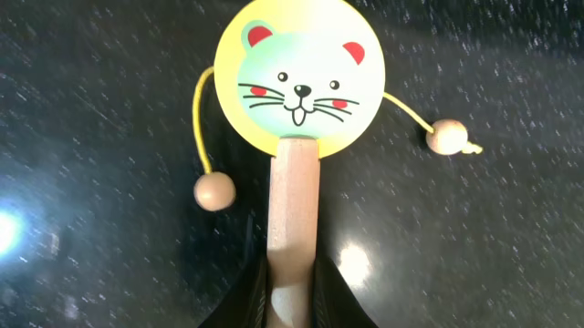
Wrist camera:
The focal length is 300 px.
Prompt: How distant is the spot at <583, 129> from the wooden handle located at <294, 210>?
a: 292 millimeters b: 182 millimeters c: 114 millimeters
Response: c

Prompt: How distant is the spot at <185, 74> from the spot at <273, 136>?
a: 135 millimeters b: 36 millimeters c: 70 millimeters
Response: b

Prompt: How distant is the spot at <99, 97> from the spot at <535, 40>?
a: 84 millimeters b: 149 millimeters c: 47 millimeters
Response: b

